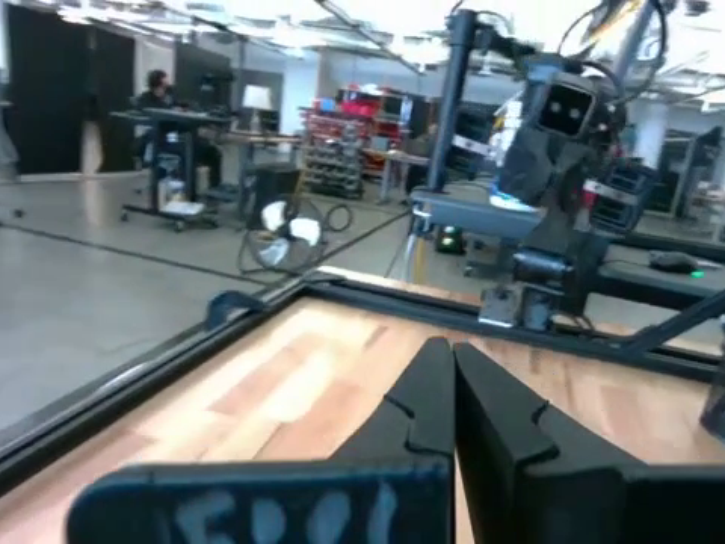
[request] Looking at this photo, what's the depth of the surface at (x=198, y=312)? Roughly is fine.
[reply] Approx. 2.71 metres.
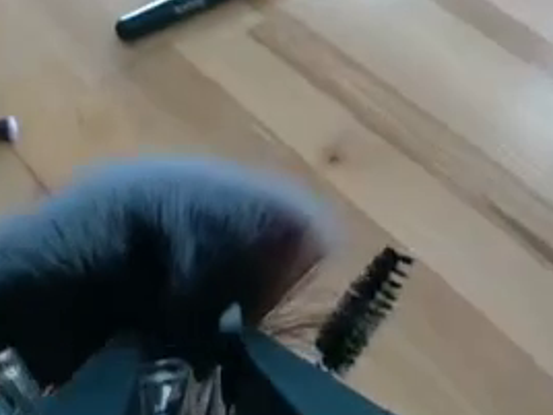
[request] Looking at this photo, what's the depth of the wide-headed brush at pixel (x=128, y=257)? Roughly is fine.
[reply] Approx. 0.11 metres.
